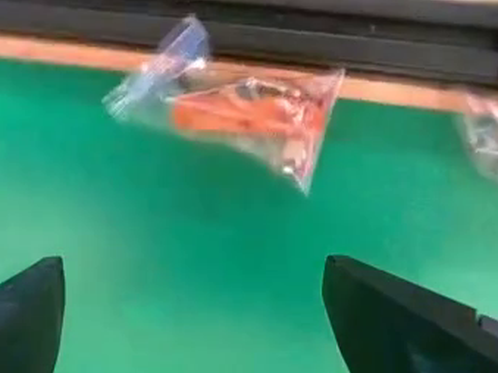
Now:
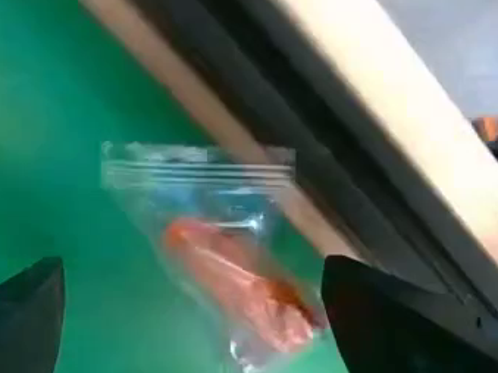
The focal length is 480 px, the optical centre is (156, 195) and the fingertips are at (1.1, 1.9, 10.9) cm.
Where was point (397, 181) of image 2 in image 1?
[274, 1]
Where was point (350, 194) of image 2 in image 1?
[242, 34]
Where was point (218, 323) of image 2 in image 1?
[262, 155]
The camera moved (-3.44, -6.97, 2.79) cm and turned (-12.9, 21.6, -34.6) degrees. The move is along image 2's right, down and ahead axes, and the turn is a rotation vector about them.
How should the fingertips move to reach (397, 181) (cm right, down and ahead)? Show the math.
In image 1: (274, 1)
Lens distortion: small
Without the rotation = (274, 1) rotated by (12.9, -21.6, 34.6) degrees = (229, -59)
Disparity in y = -59 - 181 = -240 px
Pixels from centre = -59 - 195 = -254 px
Depth = (focal length · move down - pixels from centre · move ahead) / disparity = (480 · (-6.97) - (-254) · 2.79) / (-240) = (-3345.6 - (-708.66)) / (-240) = -2636.94 / (-240) = 11.0 cm
Right of the camera = (x - centre x) · depth / focal length = (397 - 156) · 11.0 / 480 = 5.5 cm
Down from the camera = (y - centre y) · depth / focal length = (181 - 195) · 11.0 / 480 = -0.3 cm
Offset = (right, down, depth) - fingertips = (5.5, -0.3, 11.0) - (1.1, 1.9, 10.9) = (4.4, -2.2, 0.1) cm
Is that point where the fingertips would close? no
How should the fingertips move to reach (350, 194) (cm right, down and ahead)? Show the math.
In image 1: (242, 34)
Lens distortion: small
Without the rotation = (242, 34) rotated by (12.9, -21.6, 34.6) degrees = (184, -54)
Disparity in y = -54 - 194 = -248 px
Pixels from centre = -54 - 195 = -249 px
Depth = (focal length · move down - pixels from centre · move ahead) / disparity = (480 · (-6.97) - (-249) · 2.79) / (-248) = (-3345.6 - (-694.71)) / (-248) = -2650.89 / (-248) = 10.7 cm
Right of the camera = (x - centre x) · depth / focal length = (350 - 156) · 10.7 / 480 = 4.3 cm
Down from the camera = (y - centre y) · depth / focal length = (194 - 195) · 10.7 / 480 = 0.0 cm
Offset = (right, down, depth) - fingertips = (4.3, 0.0, 10.7) - (1.1, 1.9, 10.9) = (3.2, -1.9, -0.2) cm
Is that point where the fingertips would close? no
